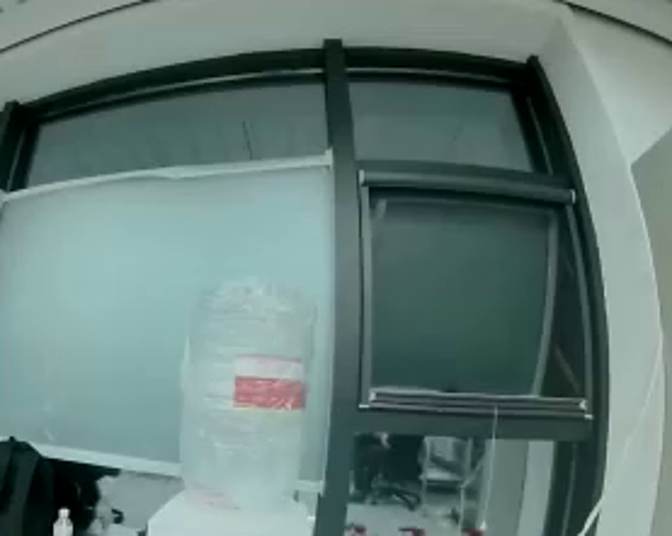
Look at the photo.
Prompt: At which pixel can you see a bottle, and how far away, in meters?
Response: (246, 396), 0.6 m

Prompt: distance camera the point at (483, 534)
Response: 1.4 m

